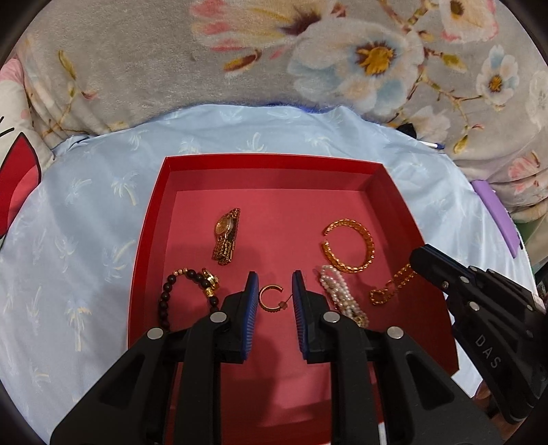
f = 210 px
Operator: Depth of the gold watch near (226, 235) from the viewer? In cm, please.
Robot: 18.4
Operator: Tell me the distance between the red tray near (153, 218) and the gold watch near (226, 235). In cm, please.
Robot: 6.6
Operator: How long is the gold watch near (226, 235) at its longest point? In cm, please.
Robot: 5.1
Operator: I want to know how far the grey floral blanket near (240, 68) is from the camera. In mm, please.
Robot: 240
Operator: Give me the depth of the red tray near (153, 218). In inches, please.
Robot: 6.1
